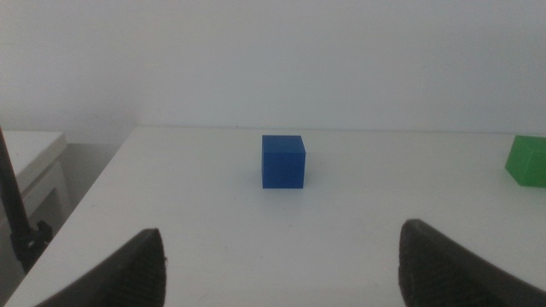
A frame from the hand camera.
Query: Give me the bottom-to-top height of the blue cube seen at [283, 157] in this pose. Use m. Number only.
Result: 0.052
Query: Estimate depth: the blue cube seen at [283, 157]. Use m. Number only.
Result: 0.466
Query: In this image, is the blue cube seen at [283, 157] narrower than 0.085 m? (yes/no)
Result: Yes
